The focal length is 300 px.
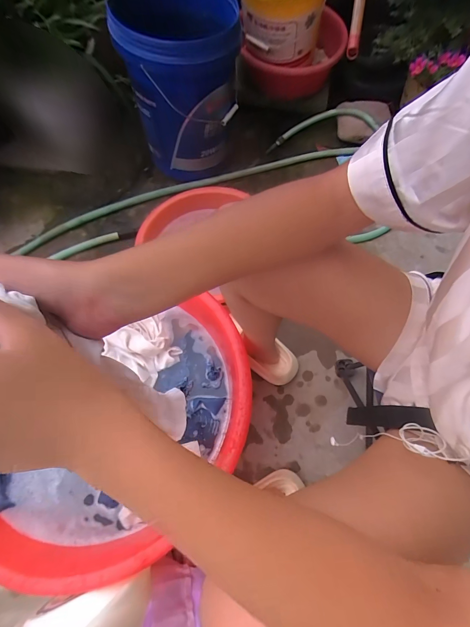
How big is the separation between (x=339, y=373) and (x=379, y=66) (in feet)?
3.501

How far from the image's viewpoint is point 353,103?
40.67 inches

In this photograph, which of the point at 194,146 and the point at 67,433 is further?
the point at 194,146

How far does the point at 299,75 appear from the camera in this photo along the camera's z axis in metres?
0.975

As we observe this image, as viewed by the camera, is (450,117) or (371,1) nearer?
(450,117)

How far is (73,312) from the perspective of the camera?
8.14 inches

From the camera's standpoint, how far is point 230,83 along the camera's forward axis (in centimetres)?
81.0

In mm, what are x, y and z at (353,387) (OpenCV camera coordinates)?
(281, 179, 670)

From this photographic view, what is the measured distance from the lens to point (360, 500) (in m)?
0.252

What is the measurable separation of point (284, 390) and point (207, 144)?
0.746 m

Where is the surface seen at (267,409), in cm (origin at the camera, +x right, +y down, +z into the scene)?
(8.1, 23.4, 68.5)

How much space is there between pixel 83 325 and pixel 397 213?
0.263 metres

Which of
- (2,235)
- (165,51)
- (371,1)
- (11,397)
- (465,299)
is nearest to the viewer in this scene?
(11,397)

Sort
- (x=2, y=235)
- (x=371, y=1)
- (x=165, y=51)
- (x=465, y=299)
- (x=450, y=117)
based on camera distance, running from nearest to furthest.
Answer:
(x=450, y=117) < (x=465, y=299) < (x=165, y=51) < (x=371, y=1) < (x=2, y=235)

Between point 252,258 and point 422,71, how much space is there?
0.912m

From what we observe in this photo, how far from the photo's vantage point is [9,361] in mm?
154

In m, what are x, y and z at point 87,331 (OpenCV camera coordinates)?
(-0.106, 0.015, 0.222)

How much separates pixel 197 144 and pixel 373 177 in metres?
0.802

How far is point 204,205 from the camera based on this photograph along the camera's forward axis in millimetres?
884

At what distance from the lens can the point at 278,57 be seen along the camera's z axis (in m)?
0.924

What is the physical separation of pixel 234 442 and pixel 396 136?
1.511ft

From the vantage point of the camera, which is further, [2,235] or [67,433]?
[2,235]

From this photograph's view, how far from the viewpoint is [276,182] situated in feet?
3.384
